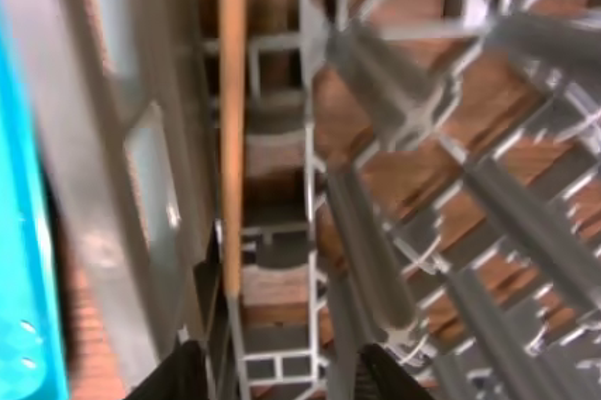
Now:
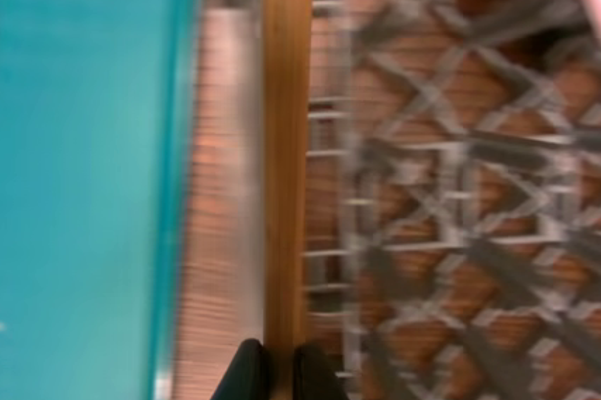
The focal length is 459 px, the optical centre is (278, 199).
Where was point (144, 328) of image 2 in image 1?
[3, 171]
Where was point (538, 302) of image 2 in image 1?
[579, 121]
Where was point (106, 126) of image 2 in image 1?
out of view
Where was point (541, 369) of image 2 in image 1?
[561, 213]
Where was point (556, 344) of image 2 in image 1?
[590, 179]
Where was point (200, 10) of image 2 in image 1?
out of view
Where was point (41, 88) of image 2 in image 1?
out of view
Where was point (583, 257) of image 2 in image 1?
out of view
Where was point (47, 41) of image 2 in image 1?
out of view
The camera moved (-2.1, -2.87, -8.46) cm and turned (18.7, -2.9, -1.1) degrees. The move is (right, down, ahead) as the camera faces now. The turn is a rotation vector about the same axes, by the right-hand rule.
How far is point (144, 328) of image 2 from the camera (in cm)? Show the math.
In image 1: (3, 171)
Lens distortion: small
Without the rotation = (3, 171) rotated by (-18.7, 2.9, 1.1) degrees = (25, 317)
Shift in x = 25 - 144 = -119 px
Pixels from centre = 25 - 278 = -253 px
Depth = (focal length * move right - pixels from centre * move ahead) / shift = (459 * (-2.1) - (-253) * (-8.46)) / (-119) = (-963.9 - 2140.38) / (-119) = -3104.28 / (-119) = 26.1 cm
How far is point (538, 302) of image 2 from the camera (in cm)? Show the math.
In image 1: (579, 121)
Lens distortion: small
Without the rotation = (579, 121) rotated by (-18.7, 2.9, 1.1) degrees = (614, 278)
Shift in x = 614 - 538 = 76 px
Pixels from centre = 614 - 278 = 336 px
Depth = (focal length * move right - pixels from centre * move ahead) / shift = (459 * (-2.1) - 336 * (-8.46)) / 76 = (-963.9 - (-2842.56)) / 76 = 1878.66 / 76 = 24.7 cm
